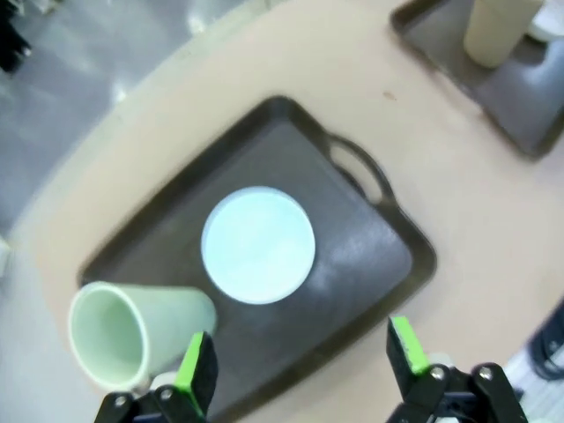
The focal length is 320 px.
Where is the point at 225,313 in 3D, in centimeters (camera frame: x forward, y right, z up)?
(36.1, -6.7, -11.4)

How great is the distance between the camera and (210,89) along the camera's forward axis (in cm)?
41.8

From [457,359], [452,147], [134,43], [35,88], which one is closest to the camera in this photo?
[457,359]

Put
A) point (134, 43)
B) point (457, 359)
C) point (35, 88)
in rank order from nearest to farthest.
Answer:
point (457, 359) < point (134, 43) < point (35, 88)

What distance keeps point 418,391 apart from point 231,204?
0.268 m

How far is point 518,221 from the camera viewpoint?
31.6cm

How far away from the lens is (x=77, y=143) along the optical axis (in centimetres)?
152.5

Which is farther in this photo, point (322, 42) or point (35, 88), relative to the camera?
point (35, 88)

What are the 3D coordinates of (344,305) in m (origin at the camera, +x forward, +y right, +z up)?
(0.339, 0.068, -0.098)

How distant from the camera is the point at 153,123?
427 millimetres

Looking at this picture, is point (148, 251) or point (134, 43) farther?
point (134, 43)

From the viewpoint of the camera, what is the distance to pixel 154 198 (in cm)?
37.9

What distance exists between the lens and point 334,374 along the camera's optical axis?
333 mm

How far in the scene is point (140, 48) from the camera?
1.540 m

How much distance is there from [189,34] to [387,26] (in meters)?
1.467

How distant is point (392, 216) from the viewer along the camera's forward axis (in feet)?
1.101

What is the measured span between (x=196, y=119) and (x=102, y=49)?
1830 millimetres

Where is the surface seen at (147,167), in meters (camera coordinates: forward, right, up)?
(0.416, -0.187, 0.067)

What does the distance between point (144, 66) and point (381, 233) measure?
5.481 feet

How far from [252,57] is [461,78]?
0.289 meters

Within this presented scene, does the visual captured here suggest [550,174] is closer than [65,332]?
Yes

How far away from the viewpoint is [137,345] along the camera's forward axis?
285 mm

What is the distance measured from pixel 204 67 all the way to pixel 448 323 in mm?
470
